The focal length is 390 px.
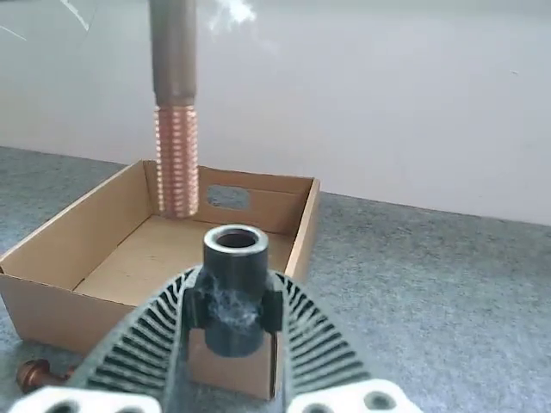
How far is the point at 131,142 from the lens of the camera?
0.536m

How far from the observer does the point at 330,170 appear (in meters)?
0.467

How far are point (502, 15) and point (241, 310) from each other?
14.53 inches

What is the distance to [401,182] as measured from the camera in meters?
0.447

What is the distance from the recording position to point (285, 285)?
0.114 m

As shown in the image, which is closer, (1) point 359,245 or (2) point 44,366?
(2) point 44,366

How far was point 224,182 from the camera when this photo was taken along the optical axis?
1.278 ft

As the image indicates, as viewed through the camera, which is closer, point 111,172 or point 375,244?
point 375,244

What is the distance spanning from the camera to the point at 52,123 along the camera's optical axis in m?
0.560

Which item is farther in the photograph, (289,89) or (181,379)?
(289,89)

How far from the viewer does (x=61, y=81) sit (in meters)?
0.519

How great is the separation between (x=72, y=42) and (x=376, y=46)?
371 millimetres

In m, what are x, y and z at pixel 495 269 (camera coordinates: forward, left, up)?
(0.358, -0.196, -0.058)

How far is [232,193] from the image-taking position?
42.8cm

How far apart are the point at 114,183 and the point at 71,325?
0.151 metres

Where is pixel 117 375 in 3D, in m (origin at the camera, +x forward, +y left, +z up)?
(0.081, 0.034, -0.035)

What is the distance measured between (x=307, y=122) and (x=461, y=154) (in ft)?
0.554
